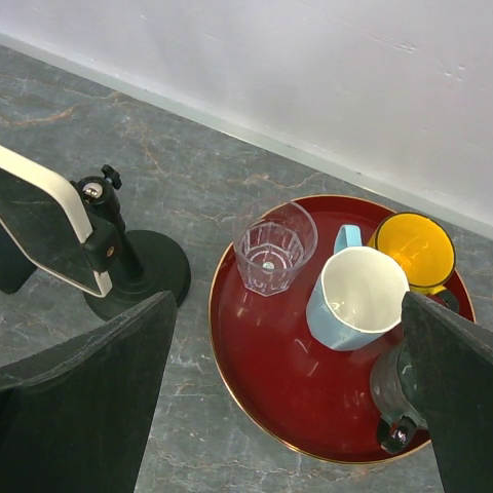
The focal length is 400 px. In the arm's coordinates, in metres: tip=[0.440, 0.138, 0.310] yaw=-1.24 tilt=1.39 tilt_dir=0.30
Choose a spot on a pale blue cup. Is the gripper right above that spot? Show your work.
Pale blue cup: pixel (356, 298)
Spot straight below the gripper: (244, 408)
Error right in the picture ≈ 0.111 m
Error up in the picture ≈ 0.109 m
Picture right, in the arm's axes = (cos(yaw), sin(yaw)) = (cos(-1.24), sin(-1.24)) = (0.325, -0.946)
Picture up, in the arm's axes = (-sin(yaw), cos(yaw)) = (0.946, 0.325)
Move = error right × picture right + error up × picture up = 0.111 × (0.325, -0.946) + 0.109 × (0.946, 0.325) = (0.139, -0.070) m
Goal = tip + move = (0.440, 0.138) + (0.139, -0.070) = (0.579, 0.068) m
Distance to move = √(0.139² + (-0.070)²) = 0.156 m
Lined up (within 0.02 m)? 0.156 ≥ 0.02, so no
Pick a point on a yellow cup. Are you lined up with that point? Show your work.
Yellow cup: pixel (415, 252)
Spot straight below the gripper: (244, 408)
Error right in the picture ≈ 0.183 m
Error up in the picture ≈ 0.167 m
Picture right, in the arm's axes = (cos(yaw), sin(yaw)) = (cos(-1.24), sin(-1.24)) = (0.325, -0.946)
Picture up, in the arm's axes = (-sin(yaw), cos(yaw)) = (0.946, 0.325)
Move = error right × picture right + error up × picture up = 0.183 × (0.325, -0.946) + 0.167 × (0.946, 0.325) = (0.217, -0.119) m
Goal = tip + move = (0.440, 0.138) + (0.217, -0.119) = (0.657, 0.019) m
Distance to move = √(0.217² + (-0.119)²) = 0.247 m
Lined up (within 0.02 m)? 0.247 ≥ 0.02, so no
